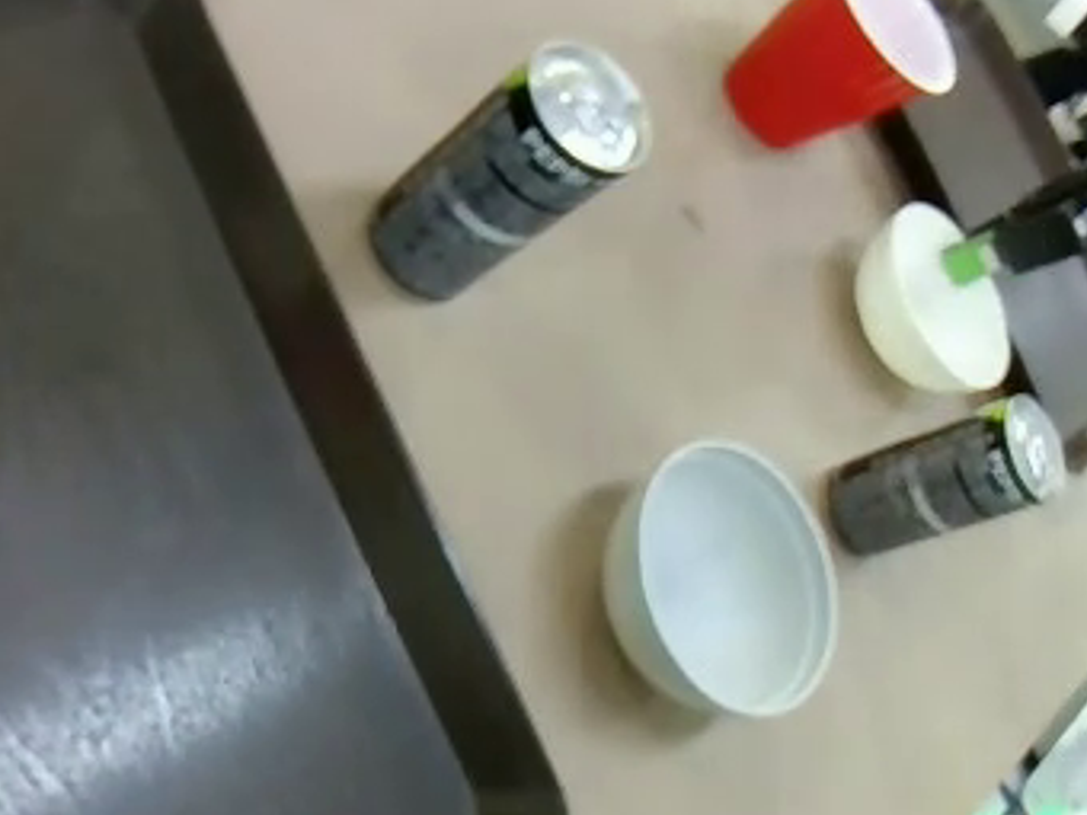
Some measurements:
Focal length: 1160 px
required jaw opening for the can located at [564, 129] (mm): 47
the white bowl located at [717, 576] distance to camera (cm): 50.4
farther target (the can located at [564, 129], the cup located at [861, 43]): cup
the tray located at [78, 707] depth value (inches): 12.9
